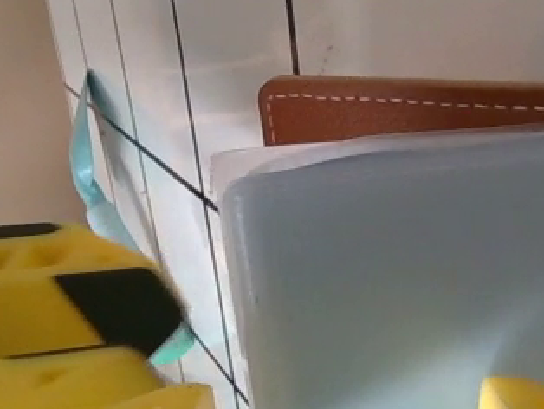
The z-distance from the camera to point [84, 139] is 43 centimeters.
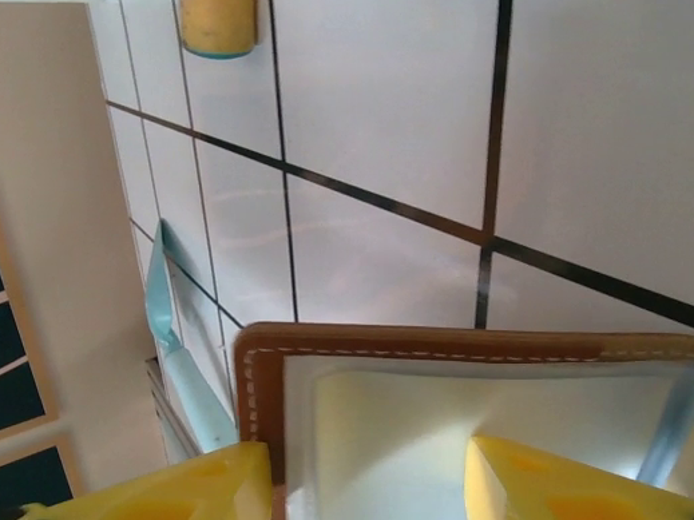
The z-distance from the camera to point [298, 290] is 22 centimeters.
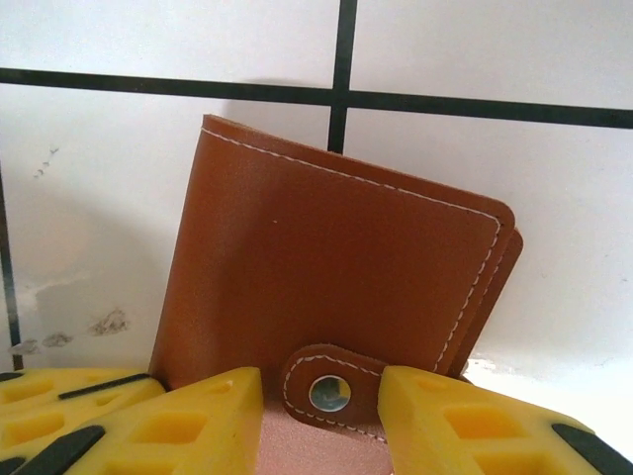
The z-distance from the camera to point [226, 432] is 6 centimeters.
